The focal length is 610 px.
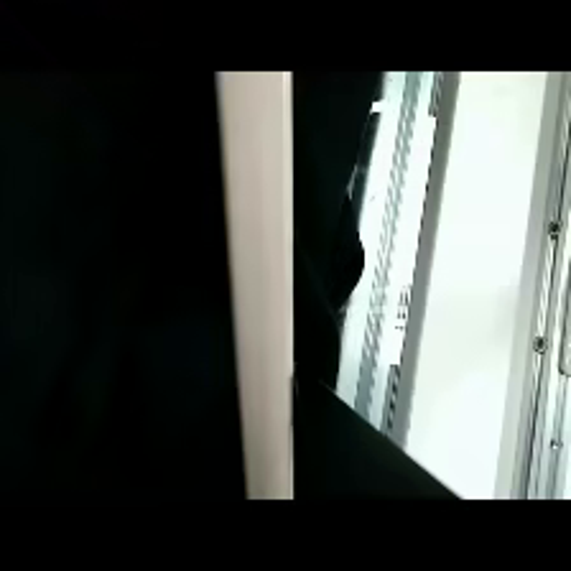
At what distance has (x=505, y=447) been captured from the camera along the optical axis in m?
0.352

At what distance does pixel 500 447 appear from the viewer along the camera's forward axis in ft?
1.150

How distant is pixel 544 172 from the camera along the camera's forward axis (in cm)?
36.8

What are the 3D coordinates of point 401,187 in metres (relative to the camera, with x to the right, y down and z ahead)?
(0.076, -0.060, 0.342)

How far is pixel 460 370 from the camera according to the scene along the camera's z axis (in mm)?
346

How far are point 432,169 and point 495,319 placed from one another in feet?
0.309

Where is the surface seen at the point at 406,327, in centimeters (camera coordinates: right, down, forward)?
(7.8, 1.8, 33.9)

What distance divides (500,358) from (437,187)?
4.14 inches

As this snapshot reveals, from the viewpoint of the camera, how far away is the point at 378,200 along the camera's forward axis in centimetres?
33.8

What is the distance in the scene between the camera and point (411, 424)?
336 mm

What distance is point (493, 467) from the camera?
1.141 ft

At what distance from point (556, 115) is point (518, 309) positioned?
12.2 centimetres

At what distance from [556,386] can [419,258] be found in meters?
0.112

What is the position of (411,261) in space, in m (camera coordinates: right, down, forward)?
(0.081, -0.019, 0.342)

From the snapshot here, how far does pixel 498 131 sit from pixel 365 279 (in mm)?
123

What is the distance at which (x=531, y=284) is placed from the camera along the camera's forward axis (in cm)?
36.3

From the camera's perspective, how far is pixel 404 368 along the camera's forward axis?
337mm

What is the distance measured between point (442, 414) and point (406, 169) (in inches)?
5.45
